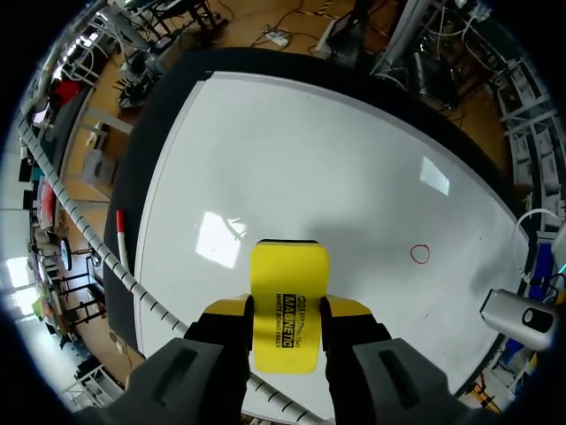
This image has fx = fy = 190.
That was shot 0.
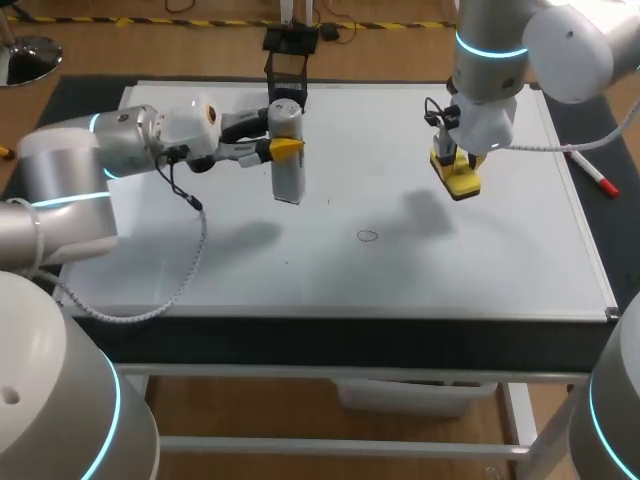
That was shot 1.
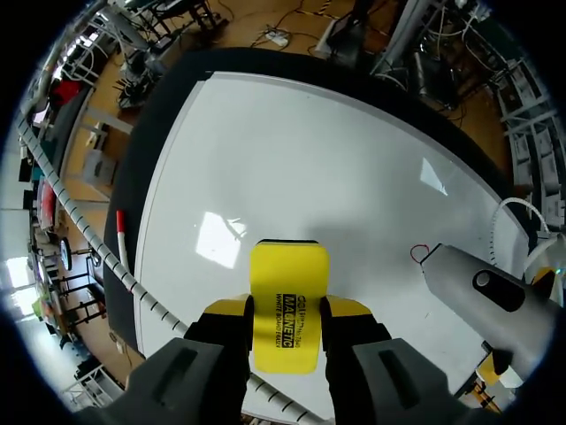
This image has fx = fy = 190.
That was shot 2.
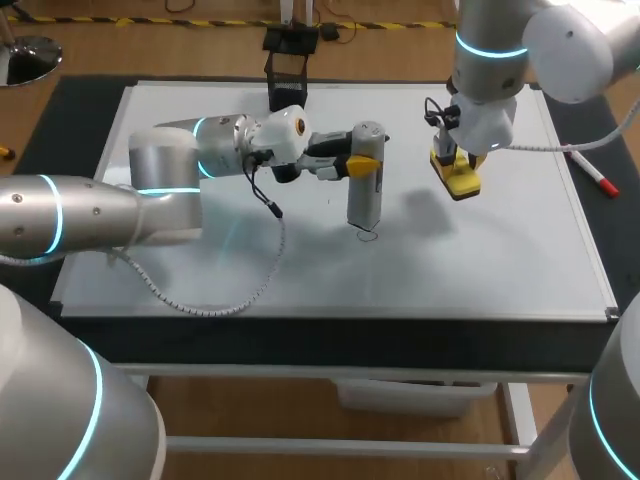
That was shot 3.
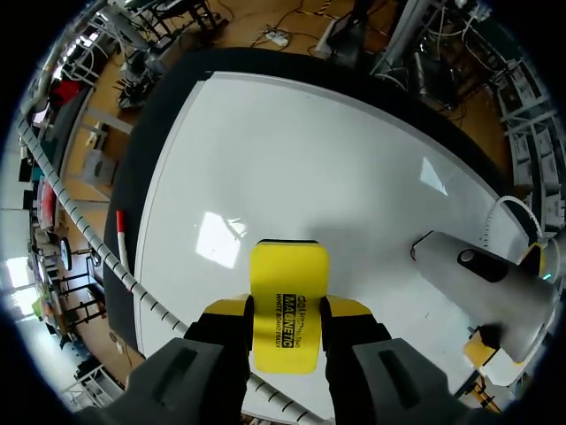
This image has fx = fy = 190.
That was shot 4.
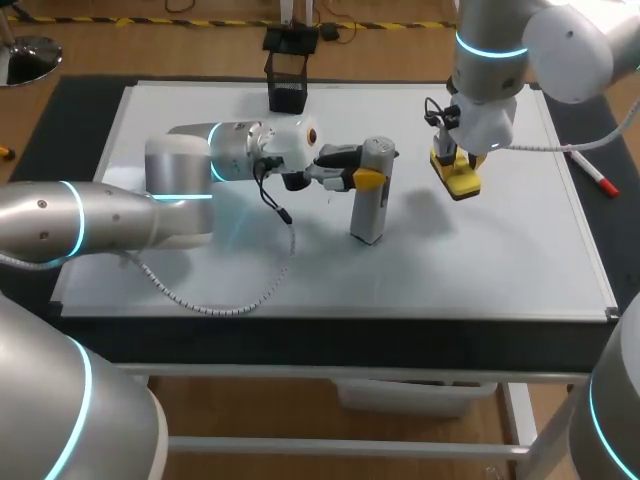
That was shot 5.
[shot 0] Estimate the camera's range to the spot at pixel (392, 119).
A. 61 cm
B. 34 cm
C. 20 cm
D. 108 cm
C.
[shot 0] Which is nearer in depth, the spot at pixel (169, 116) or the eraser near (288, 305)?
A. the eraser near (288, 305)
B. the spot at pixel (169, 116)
A.
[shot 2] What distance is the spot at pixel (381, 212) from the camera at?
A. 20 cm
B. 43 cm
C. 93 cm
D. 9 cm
A.
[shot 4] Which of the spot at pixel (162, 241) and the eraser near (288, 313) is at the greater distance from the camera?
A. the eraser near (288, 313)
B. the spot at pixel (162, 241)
B.
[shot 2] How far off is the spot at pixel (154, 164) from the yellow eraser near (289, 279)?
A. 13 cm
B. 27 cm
B.
